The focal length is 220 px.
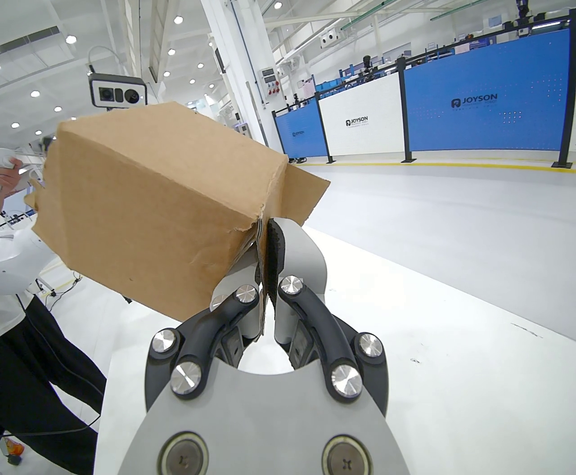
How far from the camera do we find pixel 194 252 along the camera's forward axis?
10.4 cm

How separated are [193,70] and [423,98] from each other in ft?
16.647

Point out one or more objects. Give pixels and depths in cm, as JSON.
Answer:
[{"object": "carton", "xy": [153, 203], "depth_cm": 9.6}]

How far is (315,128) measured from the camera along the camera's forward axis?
3713 millimetres

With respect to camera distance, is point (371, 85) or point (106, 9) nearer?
point (371, 85)

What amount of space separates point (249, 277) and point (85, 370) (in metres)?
1.083

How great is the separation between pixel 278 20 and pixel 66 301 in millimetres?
5744

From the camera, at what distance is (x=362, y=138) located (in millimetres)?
3180

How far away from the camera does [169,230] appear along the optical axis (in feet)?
0.330

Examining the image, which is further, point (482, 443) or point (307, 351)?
point (482, 443)

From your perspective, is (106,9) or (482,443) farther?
(106,9)

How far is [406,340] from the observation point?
11.57 inches

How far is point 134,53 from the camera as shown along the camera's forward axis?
13.985 feet

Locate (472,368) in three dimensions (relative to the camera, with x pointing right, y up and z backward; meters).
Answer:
(0.244, -0.160, -0.236)

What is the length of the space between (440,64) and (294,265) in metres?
3.233

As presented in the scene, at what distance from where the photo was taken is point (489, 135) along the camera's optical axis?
2038mm

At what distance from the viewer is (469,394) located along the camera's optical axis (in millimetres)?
217

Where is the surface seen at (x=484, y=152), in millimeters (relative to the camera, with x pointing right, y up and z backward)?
(2370, 917, -2162)
